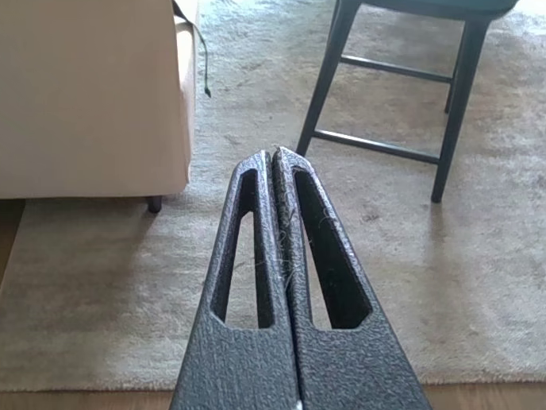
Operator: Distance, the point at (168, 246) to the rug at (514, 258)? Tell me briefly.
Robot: Straight line: 2.7 feet.
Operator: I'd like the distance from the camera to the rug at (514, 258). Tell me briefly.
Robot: The rug at (514, 258) sits about 4.2 feet away.
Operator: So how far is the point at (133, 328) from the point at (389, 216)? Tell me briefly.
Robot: Best guess: 2.2 feet.
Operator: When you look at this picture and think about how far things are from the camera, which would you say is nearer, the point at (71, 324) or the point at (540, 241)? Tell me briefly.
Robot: The point at (71, 324) is closer to the camera.
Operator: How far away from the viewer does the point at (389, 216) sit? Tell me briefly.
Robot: I'd say 4.3 feet.
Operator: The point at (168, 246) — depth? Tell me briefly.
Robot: Depth: 4.0 feet.
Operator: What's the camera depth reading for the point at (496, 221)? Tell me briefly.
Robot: It's 4.4 feet away.
